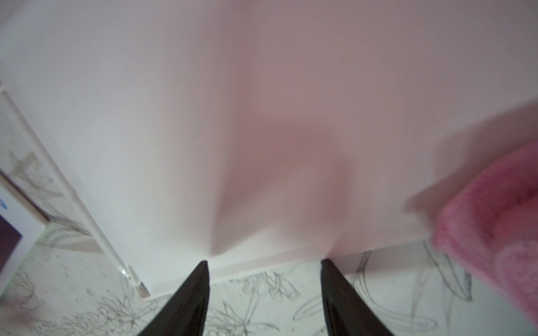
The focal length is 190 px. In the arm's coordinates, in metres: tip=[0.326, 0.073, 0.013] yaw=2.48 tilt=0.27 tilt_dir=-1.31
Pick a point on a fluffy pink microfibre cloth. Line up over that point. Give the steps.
Fluffy pink microfibre cloth: at (486, 226)
Spot straight below the gripper: (268, 260)
Offset right in the picture ≈ 0.084 m
Offset up in the picture ≈ 0.036 m
Picture right, in the arm's axes = (cos(yaw), sin(yaw)) = (cos(2.48), sin(2.48)) = (-0.789, 0.614)
Picture up, in the arm's axes = (-sin(yaw), cos(yaw)) = (-0.614, -0.789)
Move = offset right × picture right + offset up × picture up = 0.084 × (-0.789, 0.614) + 0.036 × (-0.614, -0.789) = (-0.088, 0.023) m
Goal = tip + move = (0.326, 0.073) + (-0.088, 0.023) = (0.238, 0.096) m
Distance to move = √((-0.088)² + 0.023²) = 0.091 m
Lined up to begin with (within 0.02 m)? 0.091 ≥ 0.02, so no
